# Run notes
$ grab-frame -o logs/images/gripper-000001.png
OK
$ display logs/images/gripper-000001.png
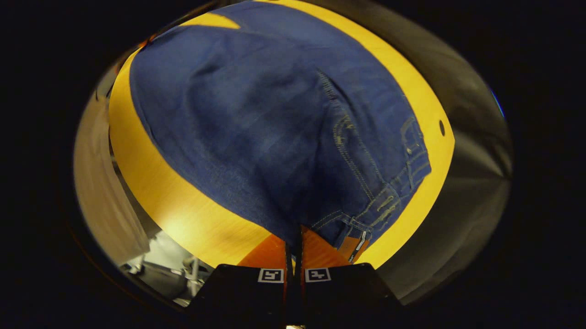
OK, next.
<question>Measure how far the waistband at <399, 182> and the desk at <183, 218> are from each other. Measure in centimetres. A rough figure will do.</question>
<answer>About 30 centimeters</answer>
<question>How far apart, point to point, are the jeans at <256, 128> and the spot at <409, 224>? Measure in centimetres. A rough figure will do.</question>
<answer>About 33 centimeters</answer>
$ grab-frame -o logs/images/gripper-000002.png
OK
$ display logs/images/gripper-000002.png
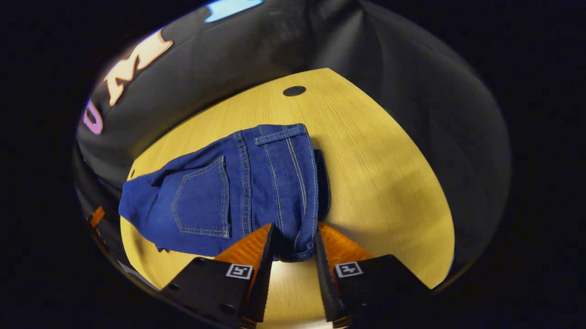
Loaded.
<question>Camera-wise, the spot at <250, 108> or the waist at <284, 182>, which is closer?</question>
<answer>The waist at <284, 182></answer>
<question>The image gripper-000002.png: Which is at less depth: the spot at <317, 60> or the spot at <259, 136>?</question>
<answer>The spot at <259, 136></answer>
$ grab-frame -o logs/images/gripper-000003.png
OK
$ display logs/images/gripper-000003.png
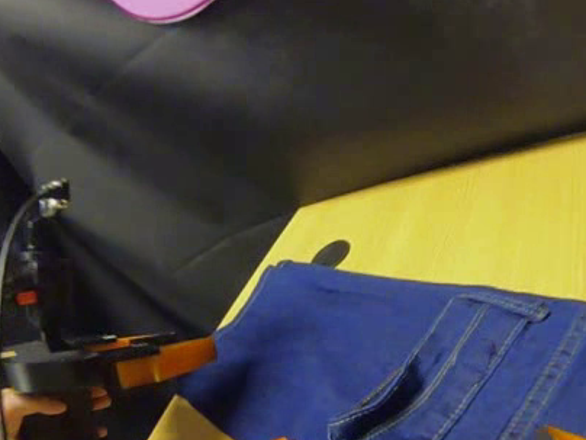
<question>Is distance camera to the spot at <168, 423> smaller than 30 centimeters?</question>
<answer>No</answer>
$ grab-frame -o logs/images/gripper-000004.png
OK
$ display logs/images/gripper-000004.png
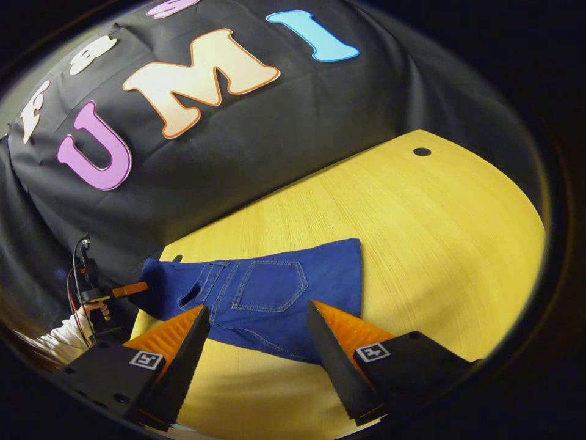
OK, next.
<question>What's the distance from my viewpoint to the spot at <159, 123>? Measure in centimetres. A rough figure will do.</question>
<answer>About 38 centimeters</answer>
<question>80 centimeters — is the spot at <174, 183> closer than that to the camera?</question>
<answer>Yes</answer>
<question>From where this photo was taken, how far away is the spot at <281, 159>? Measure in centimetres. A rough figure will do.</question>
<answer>About 54 centimeters</answer>
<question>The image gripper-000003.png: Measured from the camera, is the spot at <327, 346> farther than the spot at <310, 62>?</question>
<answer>No</answer>
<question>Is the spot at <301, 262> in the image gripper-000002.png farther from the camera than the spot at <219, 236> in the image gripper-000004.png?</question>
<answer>No</answer>
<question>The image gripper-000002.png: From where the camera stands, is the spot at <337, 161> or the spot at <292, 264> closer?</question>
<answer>The spot at <292, 264></answer>
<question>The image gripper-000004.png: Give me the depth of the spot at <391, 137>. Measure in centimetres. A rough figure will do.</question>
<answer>About 55 centimeters</answer>
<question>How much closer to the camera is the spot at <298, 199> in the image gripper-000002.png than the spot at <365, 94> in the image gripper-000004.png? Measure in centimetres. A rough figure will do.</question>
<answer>31 centimeters</answer>
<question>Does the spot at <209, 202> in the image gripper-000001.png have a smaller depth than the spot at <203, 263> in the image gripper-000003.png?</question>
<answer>Yes</answer>
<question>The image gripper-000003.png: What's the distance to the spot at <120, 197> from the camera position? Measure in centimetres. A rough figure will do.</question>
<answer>About 81 centimeters</answer>
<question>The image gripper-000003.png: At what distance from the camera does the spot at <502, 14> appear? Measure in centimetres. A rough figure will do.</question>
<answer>About 36 centimeters</answer>
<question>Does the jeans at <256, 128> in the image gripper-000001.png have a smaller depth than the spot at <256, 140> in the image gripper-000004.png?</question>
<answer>Yes</answer>
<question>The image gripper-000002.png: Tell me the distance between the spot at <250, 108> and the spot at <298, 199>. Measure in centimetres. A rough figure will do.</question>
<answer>About 24 centimeters</answer>
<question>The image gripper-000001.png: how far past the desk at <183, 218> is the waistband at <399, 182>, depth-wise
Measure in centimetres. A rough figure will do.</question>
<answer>About 4 centimeters</answer>
